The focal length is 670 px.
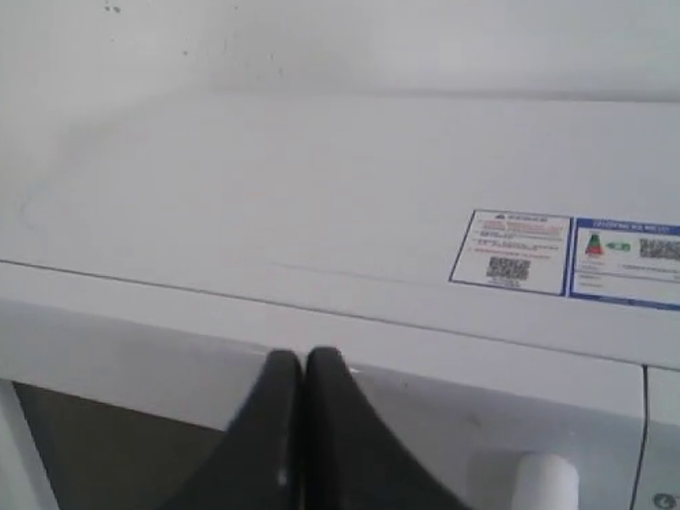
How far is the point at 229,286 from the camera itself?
302mm

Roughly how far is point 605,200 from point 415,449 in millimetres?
163

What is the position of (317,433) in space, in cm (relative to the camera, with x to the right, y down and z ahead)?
(-0.3, 2.5, 9.4)

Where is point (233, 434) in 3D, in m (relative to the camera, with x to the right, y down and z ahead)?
(-0.014, 0.023, 0.088)

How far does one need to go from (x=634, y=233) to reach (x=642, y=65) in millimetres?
188

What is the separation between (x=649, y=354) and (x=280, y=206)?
20.2 centimetres

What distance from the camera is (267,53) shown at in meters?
0.537

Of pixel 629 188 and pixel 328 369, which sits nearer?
pixel 328 369

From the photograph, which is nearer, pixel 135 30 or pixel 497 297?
pixel 497 297

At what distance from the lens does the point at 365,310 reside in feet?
0.906

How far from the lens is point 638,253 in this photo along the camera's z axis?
29.2 cm

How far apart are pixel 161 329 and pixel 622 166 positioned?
25.3 cm

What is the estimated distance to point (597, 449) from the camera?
22.5 centimetres

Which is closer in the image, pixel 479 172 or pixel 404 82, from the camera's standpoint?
pixel 479 172

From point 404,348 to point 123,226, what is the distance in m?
0.192

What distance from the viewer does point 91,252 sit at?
1.137 feet

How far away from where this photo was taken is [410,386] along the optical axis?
0.243 meters

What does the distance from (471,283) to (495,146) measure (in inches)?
6.03

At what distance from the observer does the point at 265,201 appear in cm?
37.8

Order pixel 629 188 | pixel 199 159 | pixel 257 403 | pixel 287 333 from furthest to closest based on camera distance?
pixel 199 159
pixel 629 188
pixel 287 333
pixel 257 403

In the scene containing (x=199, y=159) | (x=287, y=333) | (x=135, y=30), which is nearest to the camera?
(x=287, y=333)

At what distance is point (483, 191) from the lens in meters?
0.359

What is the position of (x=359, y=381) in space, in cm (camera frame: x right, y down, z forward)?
(0.7, 4.6, 25.0)
